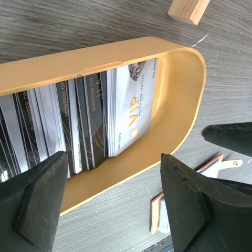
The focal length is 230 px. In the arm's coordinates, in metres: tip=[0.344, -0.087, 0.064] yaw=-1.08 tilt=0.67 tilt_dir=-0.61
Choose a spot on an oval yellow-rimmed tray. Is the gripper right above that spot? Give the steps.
Oval yellow-rimmed tray: pixel (52, 60)
Where the gripper would land: (91, 134)
Gap right in the image: about -0.022 m
Gap up in the image: about 0.059 m
Image right, in the arm's axes = (cos(yaw), sin(yaw)) = (cos(-1.08), sin(-1.08)) = (0.471, -0.882)
Image up, in the arm's axes = (-sin(yaw), cos(yaw)) = (0.882, 0.471)
Move = gap right * image right + gap up * image up = -0.022 * (0.471, -0.882) + 0.059 * (0.882, 0.471) = (0.042, 0.047) m
Target = tip + move = (0.344, -0.087) + (0.042, 0.047) = (0.386, -0.040) m
Distance to move = sqrt(0.042^2 + 0.047^2) = 0.063 m
Lined up (within 0.02 m)? 0.063 >= 0.02, so no
